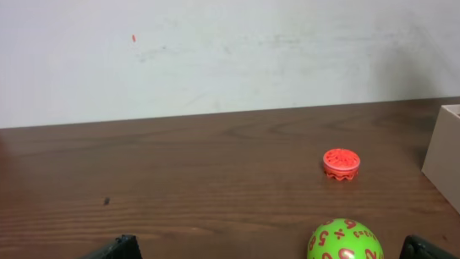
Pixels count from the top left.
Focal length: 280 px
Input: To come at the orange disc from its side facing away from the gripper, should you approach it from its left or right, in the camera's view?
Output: right
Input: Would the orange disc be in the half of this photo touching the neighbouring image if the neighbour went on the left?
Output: no
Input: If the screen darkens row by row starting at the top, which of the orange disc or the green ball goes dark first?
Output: the orange disc
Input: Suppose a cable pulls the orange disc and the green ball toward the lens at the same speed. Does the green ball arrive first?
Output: yes
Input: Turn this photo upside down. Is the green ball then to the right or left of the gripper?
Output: left
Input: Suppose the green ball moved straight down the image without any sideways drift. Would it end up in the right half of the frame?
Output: yes
